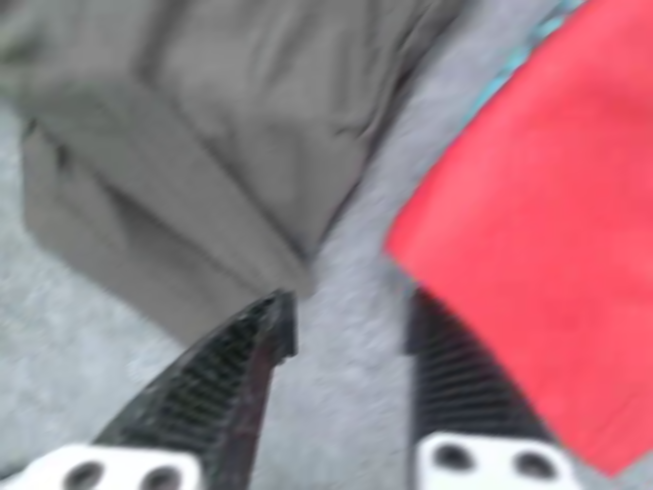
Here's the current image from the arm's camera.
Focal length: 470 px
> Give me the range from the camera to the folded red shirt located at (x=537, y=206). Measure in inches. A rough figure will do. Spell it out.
Seven inches.
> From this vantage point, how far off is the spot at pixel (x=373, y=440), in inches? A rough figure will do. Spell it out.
Nine inches.
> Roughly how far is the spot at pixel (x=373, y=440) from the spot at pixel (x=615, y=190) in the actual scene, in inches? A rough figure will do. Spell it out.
Six inches.
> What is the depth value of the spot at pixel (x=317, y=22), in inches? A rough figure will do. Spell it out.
Seven inches.
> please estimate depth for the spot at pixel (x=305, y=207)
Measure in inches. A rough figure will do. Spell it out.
Eight inches.
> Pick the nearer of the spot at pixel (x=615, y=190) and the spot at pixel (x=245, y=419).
The spot at pixel (x=245, y=419).
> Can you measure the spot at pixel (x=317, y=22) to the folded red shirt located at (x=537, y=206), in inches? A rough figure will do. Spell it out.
Four inches.
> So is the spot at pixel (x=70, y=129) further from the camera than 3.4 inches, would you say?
Yes.
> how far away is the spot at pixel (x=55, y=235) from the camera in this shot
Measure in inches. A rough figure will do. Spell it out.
Eight inches.
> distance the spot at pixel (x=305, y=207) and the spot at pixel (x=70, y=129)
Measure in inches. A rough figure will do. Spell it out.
Four inches.
